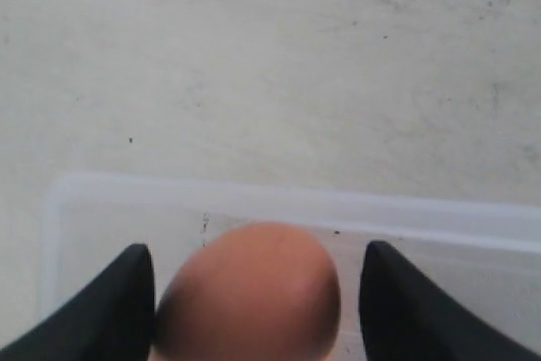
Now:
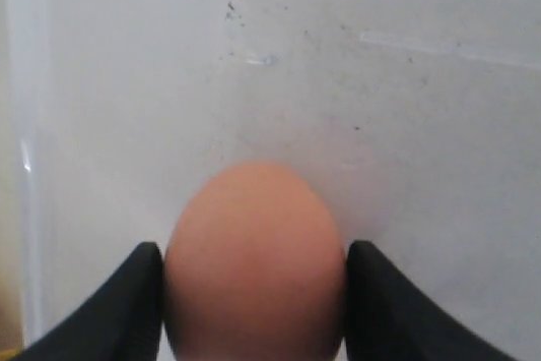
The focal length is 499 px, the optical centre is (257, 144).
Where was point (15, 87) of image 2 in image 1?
out of view
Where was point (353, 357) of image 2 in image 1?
on the gripper
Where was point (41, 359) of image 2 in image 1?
on the gripper
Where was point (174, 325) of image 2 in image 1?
on the gripper
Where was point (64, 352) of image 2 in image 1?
on the gripper
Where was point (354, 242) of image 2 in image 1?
on the gripper
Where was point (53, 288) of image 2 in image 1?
out of view
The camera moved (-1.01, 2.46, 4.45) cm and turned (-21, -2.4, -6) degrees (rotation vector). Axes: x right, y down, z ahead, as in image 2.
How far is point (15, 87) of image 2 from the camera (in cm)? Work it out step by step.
Same point in image 1: out of view, so can't triangulate
Estimated depth ≈ 18.0 cm
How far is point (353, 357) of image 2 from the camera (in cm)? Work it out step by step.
Same point in image 1: it moves with the camera, so can't triangulate
Estimated depth ≈ 11.2 cm
